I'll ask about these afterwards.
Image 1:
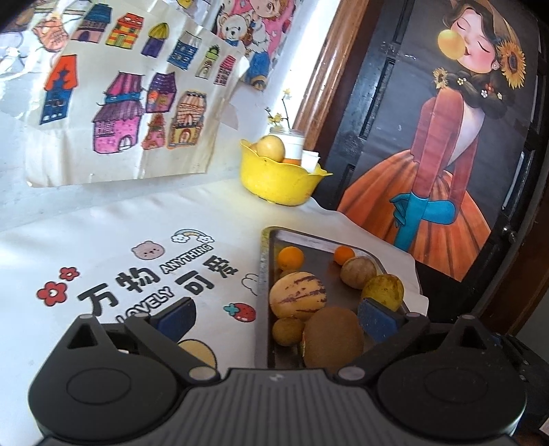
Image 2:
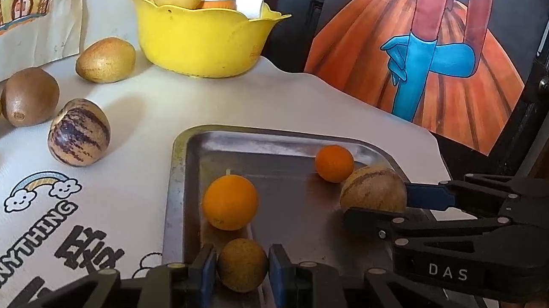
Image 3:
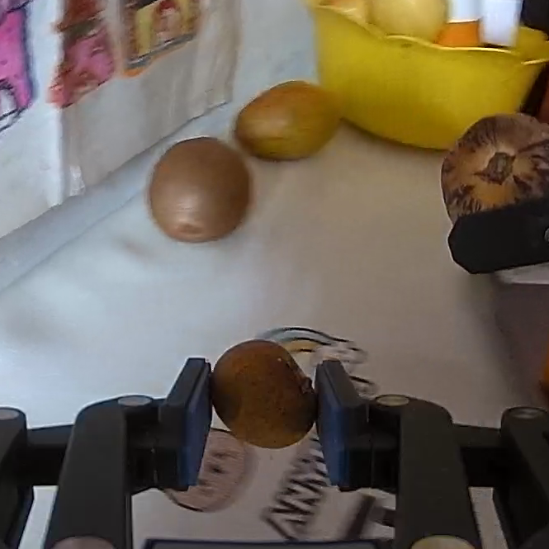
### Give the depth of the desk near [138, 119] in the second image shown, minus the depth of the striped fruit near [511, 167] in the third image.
10.0 cm

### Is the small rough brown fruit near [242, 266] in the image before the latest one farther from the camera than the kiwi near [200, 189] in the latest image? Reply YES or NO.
NO

